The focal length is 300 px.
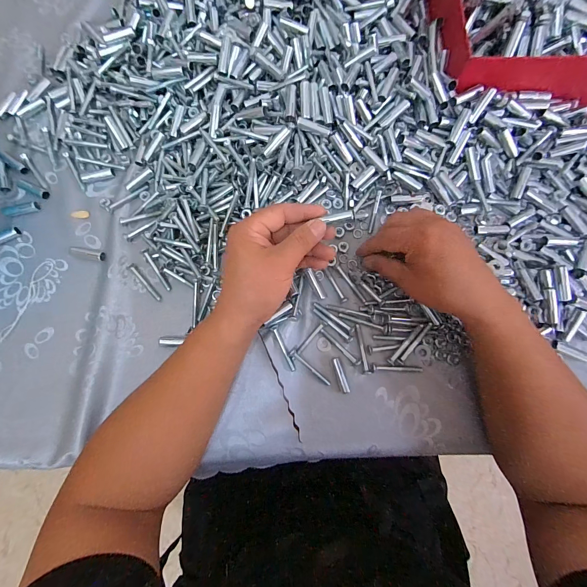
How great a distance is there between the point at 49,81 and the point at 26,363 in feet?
1.220

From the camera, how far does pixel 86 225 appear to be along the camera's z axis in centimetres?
37.9

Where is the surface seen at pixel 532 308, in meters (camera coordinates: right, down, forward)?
(0.269, 0.017, 0.343)

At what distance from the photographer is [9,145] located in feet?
1.289

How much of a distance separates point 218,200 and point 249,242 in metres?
0.120

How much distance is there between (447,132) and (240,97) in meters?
0.257

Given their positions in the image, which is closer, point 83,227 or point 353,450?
point 353,450

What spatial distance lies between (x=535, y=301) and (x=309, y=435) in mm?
290

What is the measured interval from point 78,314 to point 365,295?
336 mm

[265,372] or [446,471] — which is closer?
[265,372]

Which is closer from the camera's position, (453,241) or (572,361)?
(453,241)

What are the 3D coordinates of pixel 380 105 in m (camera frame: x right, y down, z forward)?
(0.103, -0.222, 0.360)

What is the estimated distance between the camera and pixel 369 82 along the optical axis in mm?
358

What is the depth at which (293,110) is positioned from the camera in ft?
1.141

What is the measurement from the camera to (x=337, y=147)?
1.195 feet

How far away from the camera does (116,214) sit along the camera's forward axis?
37.4cm

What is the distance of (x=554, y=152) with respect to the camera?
0.364m

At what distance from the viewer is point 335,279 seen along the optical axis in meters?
0.359

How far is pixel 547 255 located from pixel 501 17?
27.2 centimetres

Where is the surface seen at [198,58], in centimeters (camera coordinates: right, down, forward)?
(-11.9, -29.4, 38.1)

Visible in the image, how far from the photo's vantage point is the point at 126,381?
0.340 meters

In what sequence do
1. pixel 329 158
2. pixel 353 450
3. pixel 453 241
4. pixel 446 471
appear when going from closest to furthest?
pixel 453 241, pixel 353 450, pixel 329 158, pixel 446 471

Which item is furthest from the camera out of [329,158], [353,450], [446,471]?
[446,471]
